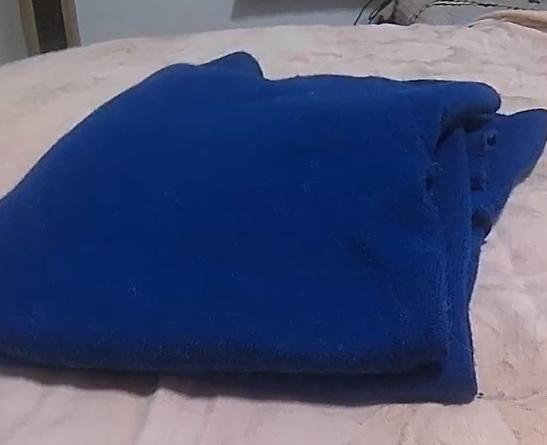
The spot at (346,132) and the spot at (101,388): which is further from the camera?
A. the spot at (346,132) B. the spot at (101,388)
A

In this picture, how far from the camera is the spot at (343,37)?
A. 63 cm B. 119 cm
A

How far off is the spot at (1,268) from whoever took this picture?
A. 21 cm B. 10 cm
A

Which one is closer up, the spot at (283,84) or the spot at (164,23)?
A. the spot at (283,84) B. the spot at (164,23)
A

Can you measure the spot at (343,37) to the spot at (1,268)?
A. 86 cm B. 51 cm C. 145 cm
B

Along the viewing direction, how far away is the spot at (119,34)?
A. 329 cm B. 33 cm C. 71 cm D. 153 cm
D

